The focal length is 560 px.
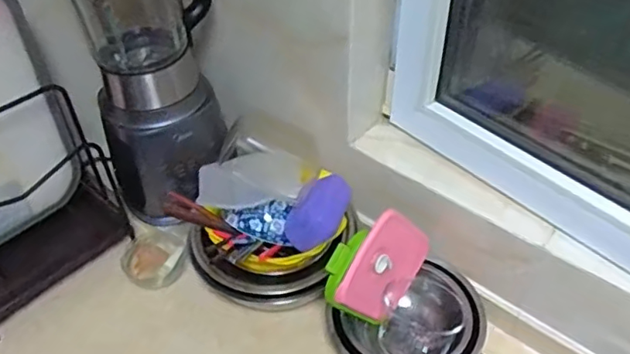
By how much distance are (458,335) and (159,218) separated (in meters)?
0.518

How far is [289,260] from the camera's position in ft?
2.649

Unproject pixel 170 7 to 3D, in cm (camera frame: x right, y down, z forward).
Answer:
(-21.2, -24.9, 82.3)

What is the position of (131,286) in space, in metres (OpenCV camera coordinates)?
(-0.299, 0.179, 0.916)

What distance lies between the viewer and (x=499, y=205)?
33.11 inches

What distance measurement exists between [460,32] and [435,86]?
84 millimetres

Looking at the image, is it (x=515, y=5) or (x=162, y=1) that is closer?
(x=162, y=1)

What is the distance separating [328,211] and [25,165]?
470 mm

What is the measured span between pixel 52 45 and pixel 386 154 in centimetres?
65.7

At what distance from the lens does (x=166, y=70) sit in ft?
2.780

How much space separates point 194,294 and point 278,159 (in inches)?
10.81

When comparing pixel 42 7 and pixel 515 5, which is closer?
pixel 42 7

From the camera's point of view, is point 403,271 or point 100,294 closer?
point 403,271

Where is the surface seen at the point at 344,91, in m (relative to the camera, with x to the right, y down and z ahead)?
(0.043, -0.125, 0.817)

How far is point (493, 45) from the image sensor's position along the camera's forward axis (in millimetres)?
930

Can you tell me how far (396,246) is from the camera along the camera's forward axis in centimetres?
78.3

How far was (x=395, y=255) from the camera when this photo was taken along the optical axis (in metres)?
0.787

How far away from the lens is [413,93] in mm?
840

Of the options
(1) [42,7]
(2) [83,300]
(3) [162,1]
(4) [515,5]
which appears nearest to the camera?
(3) [162,1]

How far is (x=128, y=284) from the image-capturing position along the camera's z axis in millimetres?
919

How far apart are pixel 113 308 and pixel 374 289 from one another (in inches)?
16.80

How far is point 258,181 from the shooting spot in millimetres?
818

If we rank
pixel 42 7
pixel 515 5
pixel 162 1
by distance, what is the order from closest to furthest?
pixel 162 1 < pixel 42 7 < pixel 515 5
